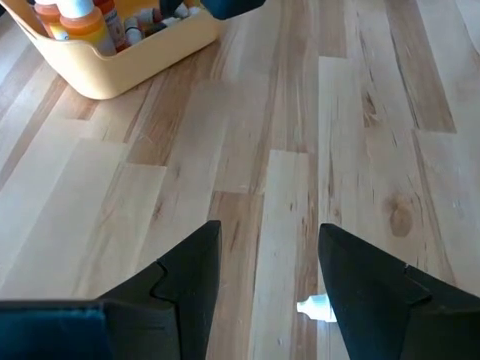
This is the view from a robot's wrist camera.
wrist cam: the bottle @ (x=86, y=33) above or below the jaws' center line, how far
(Unit: inches) Answer in JSON. Use signs: + is up.
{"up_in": 3.2}
If the gripper were to line up with the bottle @ (x=86, y=33), would it shift left or right? Answer in JSON.
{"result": "left"}
Project the fingertip-to-bottle @ (x=86, y=33) vector onto the approach axis: how long is it in inches? Answer in JSON.
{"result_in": 8.0}
